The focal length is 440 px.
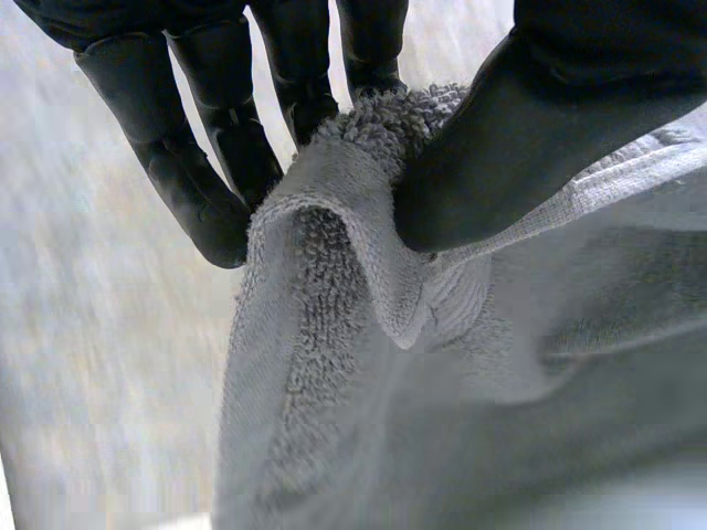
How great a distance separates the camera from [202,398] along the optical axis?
0.54m

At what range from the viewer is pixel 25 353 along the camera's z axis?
50.7 cm

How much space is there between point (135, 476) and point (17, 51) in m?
0.54

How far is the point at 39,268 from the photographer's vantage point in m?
0.52

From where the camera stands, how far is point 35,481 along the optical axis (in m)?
0.50

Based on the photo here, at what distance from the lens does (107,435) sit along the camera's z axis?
518mm

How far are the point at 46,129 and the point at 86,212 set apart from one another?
4.40 inches

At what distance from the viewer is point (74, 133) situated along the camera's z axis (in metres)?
0.53

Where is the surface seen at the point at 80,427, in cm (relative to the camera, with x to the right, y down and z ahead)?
(-32.8, 19.0, 51.3)

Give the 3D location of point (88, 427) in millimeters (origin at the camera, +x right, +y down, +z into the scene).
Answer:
(-318, 191, 515)

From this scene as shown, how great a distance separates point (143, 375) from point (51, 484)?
156 millimetres

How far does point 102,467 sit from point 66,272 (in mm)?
239

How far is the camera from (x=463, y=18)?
645mm

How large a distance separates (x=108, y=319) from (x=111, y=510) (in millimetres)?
228

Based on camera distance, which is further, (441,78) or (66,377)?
(441,78)

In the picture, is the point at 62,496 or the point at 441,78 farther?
the point at 441,78

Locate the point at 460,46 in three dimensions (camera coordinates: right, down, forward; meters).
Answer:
(0.157, -0.330, 0.640)

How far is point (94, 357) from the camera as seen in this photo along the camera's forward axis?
1.709 ft

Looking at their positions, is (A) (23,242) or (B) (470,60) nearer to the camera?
(A) (23,242)

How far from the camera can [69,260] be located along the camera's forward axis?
0.52m

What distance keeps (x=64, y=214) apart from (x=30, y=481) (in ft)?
1.03
